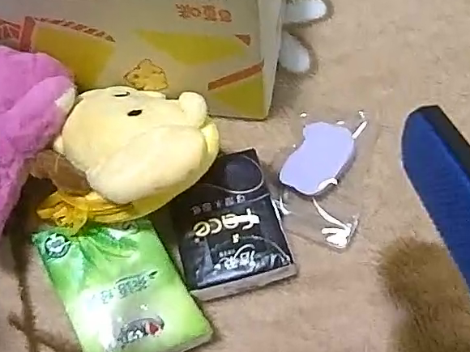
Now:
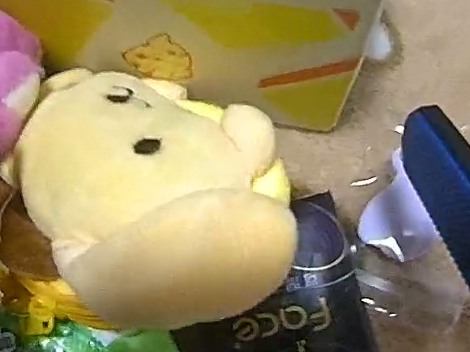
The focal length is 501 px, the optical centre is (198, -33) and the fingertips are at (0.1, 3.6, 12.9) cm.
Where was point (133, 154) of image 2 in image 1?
[127, 118]
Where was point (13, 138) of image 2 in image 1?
[61, 125]
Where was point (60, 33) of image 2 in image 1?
[85, 64]
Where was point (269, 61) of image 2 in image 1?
[209, 71]
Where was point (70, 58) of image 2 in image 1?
[93, 80]
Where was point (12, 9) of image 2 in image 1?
[54, 52]
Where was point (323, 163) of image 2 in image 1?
[261, 140]
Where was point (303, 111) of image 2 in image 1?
[241, 105]
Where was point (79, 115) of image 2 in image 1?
[98, 106]
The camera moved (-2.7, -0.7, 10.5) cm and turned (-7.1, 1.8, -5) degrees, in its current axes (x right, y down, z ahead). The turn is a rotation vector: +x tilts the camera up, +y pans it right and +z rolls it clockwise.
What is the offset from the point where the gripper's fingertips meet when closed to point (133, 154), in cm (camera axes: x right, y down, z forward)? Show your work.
Same point in image 1: (127, 118)
Lens distortion: large, but it has little effect on this depth
Without the rotation = (127, 118) rotated by (7.1, -1.8, 5) degrees = (103, 46)
Parallax in y = 46 - 154 = -108 px
Pixels from centre = 46 - (-33) = 79 px
Depth = (focal length * move down - pixels from centre * move ahead) / parallax = (501 * (-0.7) - 79 * 10.5) / (-108) = (-350.7 - 829.5) / (-108) = -1180.2 / (-108) = 10.9 cm
Right of the camera ≈ -1.5 cm
Down from the camera ≈ 4.3 cm
Offset = (right, down, depth) - fingertips = (-1.5, 4.3, 10.9) - (0.1, 3.6, 12.9) = (-1.6, 0.7, -2.0) cm
Would closing now pinch that exact spot? yes
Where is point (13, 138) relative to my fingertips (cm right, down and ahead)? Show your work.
Same point in image 1: (61, 125)
Lens distortion: large, but it has little effect on this depth
Without the rotation = (61, 125) rotated by (7.1, -1.8, 5) degrees = (38, 47)
Parallax in y = 47 - 138 = -91 px
Pixels from centre = 47 - (-33) = 80 px
Depth = (focal length * move down - pixels from centre * move ahead) / parallax = (501 * (-0.7) - 80 * 10.5) / (-91) = (-350.7 - 840) / (-91) = -1190.7 / (-91) = 13.1 cm
Right of the camera ≈ -5.3 cm
Down from the camera ≈ 4.9 cm
Offset = (right, down, depth) - fingertips = (-5.3, 4.9, 13.1) - (0.1, 3.6, 12.9) = (-5.4, 1.3, 0.2) cm
Would closing now pinch that exact spot? no
